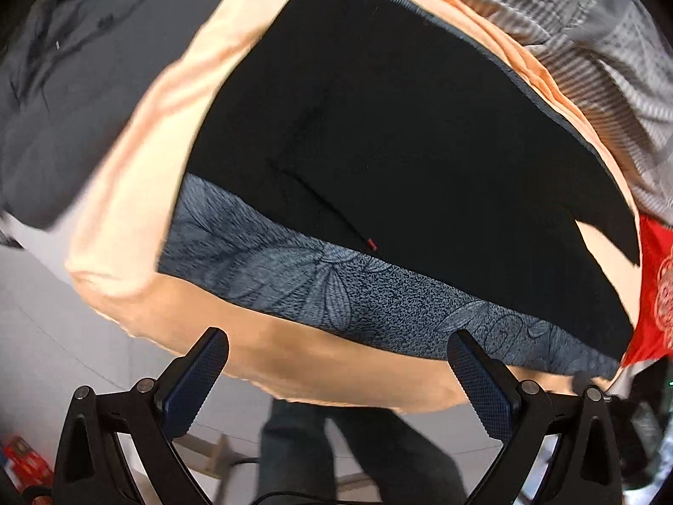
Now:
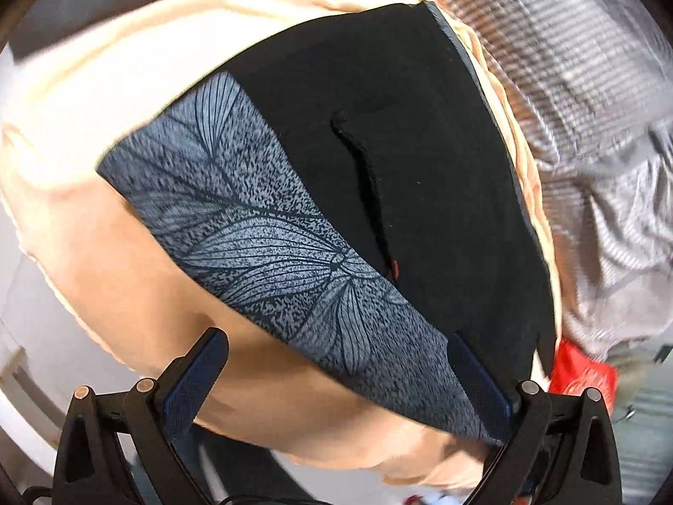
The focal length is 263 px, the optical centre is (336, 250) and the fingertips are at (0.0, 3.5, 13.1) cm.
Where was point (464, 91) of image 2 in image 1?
[403, 29]
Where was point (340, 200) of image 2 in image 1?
[310, 213]
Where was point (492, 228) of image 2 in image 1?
[482, 152]
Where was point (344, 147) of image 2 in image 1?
[290, 177]
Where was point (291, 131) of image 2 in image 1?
[248, 188]
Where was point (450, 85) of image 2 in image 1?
[381, 35]
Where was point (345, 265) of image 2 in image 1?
[325, 257]
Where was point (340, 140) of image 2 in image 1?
[285, 174]
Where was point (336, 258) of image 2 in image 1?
[316, 256]
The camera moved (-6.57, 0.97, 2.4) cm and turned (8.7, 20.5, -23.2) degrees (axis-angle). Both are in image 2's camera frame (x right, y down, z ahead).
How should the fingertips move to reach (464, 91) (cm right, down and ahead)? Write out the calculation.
Match in image 1: (403, 29)
Lens distortion: too large to triangulate
Estimated depth ≈ 21.1 cm
Right of the camera ≈ 13.3 cm
Down from the camera ≈ -16.5 cm
From the fingertips = (right, down, depth) - fingertips = (13.3, -16.5, 21.1) - (0.0, 3.5, 13.1) = (13.3, -20.0, 8.0) cm
Between the fingers? no
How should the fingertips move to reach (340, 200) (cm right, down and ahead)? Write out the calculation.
Match in image 1: (310, 213)
Lens distortion: small
Without the rotation = (310, 213) rotated by (-8.7, -20.5, 23.2) degrees = (221, 223)
Shift in x = 221 - 340 = -119 px
Pixels from centre = 221 - 336 = -115 px
Depth = (focal length · move right - pixels from centre · move ahead) / shift = (263 · (-6.57) - (-115) · 2.4) / (-119) = (-1727.91 - (-276)) / (-119) = -1451.91 / (-119) = 12.2 cm
Right of the camera = (x - centre x) · depth / focal length = (340 - 336) · 12.2 / 263 = 0.2 cm
Down from the camera = (y - centre y) · depth / focal length = (200 - 250) · 12.2 / 263 = -2.3 cm
From the fingertips = (right, down, depth) - fingertips = (0.2, -2.3, 12.2) - (0.0, 3.5, 13.1) = (0.2, -5.8, -0.9) cm
Between the fingers? no
